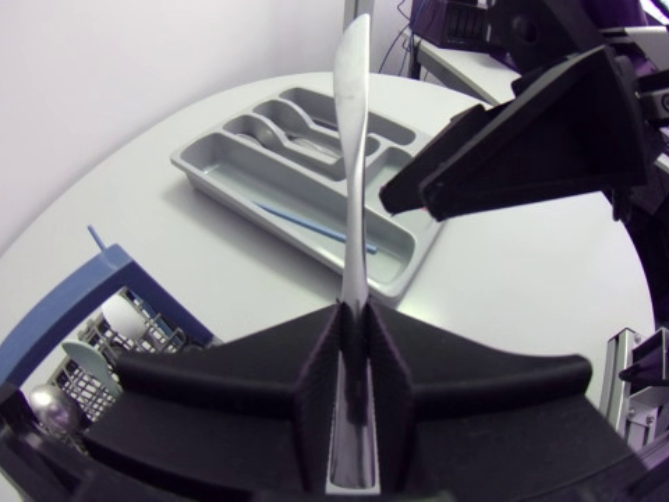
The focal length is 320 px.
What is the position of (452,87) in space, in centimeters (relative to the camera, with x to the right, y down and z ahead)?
(39.6, -55.3, 91.4)

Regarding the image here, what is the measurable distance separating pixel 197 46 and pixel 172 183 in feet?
1.230

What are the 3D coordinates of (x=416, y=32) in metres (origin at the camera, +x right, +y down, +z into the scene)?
(0.317, -0.869, 1.014)

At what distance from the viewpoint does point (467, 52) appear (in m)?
0.964

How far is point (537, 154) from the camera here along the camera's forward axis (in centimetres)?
8.6

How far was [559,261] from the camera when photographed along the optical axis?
1.184 feet

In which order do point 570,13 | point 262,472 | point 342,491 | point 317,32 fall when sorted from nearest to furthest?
point 262,472 < point 570,13 < point 342,491 < point 317,32

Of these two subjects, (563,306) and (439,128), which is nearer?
(563,306)

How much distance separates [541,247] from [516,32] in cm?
35.0

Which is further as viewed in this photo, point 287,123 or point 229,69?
point 229,69

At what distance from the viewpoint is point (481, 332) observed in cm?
30.4

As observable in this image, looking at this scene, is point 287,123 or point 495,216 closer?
point 495,216

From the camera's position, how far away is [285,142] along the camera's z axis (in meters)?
0.460

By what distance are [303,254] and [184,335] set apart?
20.8cm

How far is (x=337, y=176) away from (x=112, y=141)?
48.7cm

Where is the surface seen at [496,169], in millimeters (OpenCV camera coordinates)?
(52, -26, 90)

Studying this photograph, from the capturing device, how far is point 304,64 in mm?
902

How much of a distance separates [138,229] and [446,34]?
3.734 feet

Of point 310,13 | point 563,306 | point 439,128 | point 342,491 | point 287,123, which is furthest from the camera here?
point 310,13

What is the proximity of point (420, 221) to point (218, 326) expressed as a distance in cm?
27.7

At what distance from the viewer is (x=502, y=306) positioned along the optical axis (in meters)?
0.323

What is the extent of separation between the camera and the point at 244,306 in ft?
1.062

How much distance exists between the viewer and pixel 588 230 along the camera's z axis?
1.307 feet
